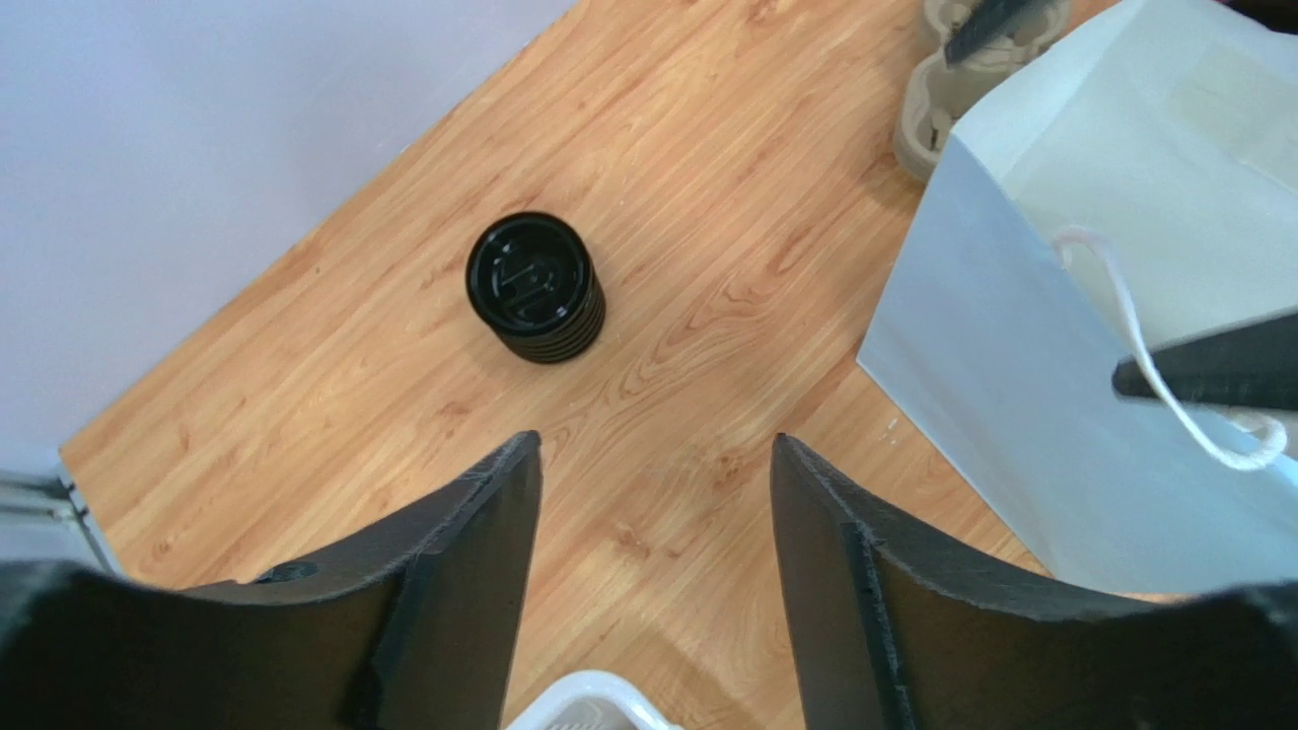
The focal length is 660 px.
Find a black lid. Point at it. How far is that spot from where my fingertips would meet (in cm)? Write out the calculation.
Where the fingertips would meet: pixel (655, 455), depth ~ 14.9 cm
Black lid: pixel (529, 260), depth ~ 47.5 cm
Forward = object depth - fingertip depth = 47.5 - 14.9 = 32.6 cm
Right of the fingertips ~ -9.2 cm
Down from the fingertips ~ -9.9 cm
Distance = sqrt(forward**2 + right**2 + down**2) = sqrt(32.6**2 + (-9.2)**2 + (-9.9)**2) = 35.3 cm
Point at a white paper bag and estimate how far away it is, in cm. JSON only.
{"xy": [1129, 143], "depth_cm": 31.2}
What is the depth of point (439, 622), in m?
0.080
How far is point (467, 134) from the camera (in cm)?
62.0
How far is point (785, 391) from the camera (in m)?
0.501
